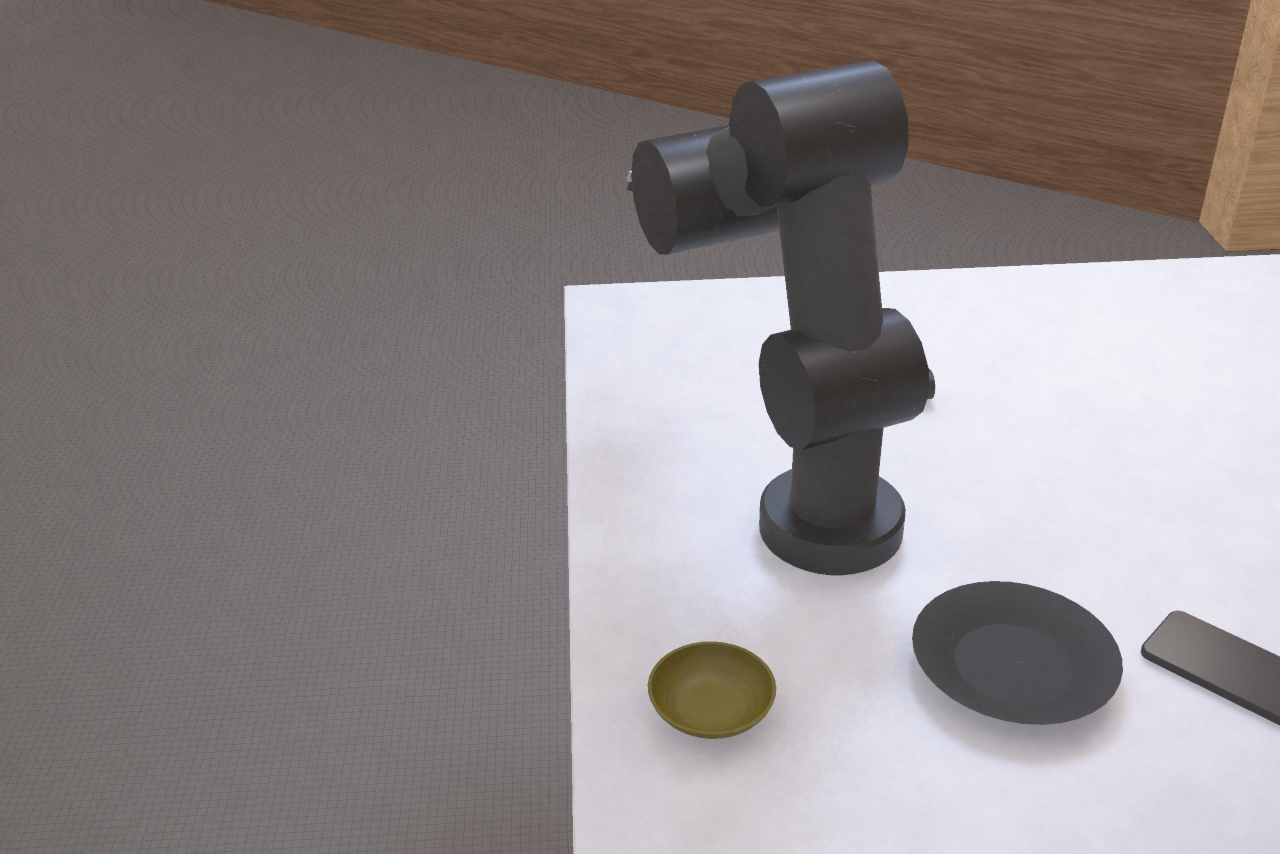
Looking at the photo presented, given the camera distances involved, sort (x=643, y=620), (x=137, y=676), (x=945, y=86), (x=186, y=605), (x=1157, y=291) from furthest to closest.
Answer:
1. (x=945, y=86)
2. (x=186, y=605)
3. (x=137, y=676)
4. (x=1157, y=291)
5. (x=643, y=620)

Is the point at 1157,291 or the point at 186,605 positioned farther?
the point at 186,605

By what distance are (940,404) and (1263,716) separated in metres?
0.495

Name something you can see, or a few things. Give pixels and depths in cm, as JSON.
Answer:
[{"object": "plate", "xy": [1017, 652], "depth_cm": 113.3}]

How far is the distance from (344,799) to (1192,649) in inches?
46.77

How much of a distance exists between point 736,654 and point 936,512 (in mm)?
298

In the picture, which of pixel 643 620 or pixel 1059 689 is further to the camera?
pixel 643 620

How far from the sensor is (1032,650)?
1.134 metres

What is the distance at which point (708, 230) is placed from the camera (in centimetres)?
117.6

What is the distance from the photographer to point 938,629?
3.757 feet

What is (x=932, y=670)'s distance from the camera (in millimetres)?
1098

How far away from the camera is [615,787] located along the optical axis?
3.367ft

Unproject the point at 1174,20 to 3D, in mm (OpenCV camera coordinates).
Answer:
(1237, -941, 3091)

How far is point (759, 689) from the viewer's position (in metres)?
1.093

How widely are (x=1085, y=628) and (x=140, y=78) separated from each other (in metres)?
3.963

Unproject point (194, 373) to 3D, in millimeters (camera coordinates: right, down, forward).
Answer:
(-934, -112, 2800)

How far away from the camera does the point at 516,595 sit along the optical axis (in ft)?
7.221

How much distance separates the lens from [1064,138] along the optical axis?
337.6 centimetres
